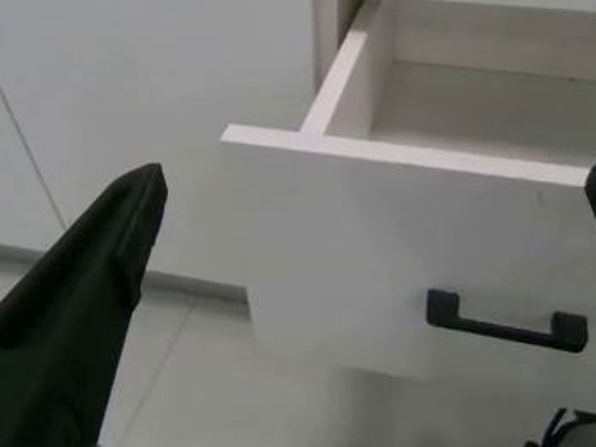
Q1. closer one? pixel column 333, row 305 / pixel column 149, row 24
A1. It's pixel column 333, row 305.

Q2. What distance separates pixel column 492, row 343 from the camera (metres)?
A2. Pixel column 492, row 343 sits about 0.39 metres away.

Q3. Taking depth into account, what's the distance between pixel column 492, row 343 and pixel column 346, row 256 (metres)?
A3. The distance is about 0.12 metres.

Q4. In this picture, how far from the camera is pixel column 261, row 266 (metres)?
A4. Somewhere near 0.40 metres.

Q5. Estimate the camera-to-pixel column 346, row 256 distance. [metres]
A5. Pixel column 346, row 256 sits about 0.37 metres away.

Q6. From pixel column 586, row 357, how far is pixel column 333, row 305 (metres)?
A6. ~0.18 metres

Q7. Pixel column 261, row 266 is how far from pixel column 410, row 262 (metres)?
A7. The distance is about 0.11 metres.

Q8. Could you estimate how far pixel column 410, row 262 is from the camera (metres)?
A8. 0.36 metres from the camera.

